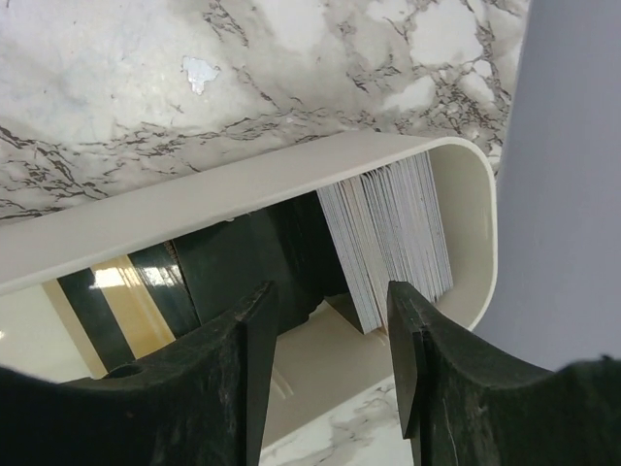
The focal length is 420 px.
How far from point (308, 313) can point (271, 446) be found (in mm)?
76

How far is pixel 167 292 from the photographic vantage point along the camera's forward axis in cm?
20.3

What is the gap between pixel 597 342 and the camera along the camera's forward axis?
0.277 m

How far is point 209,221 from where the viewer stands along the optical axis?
13.2 centimetres

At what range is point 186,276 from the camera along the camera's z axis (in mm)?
201

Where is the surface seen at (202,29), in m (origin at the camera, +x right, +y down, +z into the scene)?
(-0.047, -0.090, 0.192)

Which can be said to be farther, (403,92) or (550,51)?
(550,51)

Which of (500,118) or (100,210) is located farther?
(500,118)

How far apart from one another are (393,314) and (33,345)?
0.523 feet

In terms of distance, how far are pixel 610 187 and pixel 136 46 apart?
0.292m

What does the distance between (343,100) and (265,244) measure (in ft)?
0.295

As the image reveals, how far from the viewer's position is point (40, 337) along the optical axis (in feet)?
0.638

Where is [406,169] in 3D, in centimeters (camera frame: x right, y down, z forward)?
(4.4, -2.9, 19.1)

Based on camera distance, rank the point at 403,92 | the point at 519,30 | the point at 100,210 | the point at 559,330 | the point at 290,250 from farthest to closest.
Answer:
the point at 559,330, the point at 519,30, the point at 403,92, the point at 290,250, the point at 100,210

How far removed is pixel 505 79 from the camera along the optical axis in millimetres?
278

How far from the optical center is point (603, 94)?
26.5cm

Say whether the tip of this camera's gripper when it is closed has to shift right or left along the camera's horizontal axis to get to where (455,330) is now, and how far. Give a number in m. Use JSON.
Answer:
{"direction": "right", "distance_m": 0.024}

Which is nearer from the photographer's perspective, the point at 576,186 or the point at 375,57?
the point at 375,57

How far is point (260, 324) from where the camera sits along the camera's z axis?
11.6cm

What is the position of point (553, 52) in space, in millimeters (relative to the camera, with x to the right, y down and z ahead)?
(177, -131, 288)

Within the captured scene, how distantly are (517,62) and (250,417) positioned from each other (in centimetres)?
28.6

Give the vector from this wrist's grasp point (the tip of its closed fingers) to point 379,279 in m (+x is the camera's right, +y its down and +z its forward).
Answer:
(0.025, 0.003, 0.052)

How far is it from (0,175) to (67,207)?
25mm

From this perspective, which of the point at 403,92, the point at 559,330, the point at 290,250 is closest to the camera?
the point at 290,250

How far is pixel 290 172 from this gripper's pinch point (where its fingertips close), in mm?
49

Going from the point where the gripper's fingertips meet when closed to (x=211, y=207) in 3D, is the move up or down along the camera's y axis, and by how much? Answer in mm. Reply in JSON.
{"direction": "up", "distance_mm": 28}

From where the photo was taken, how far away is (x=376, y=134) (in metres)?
0.210
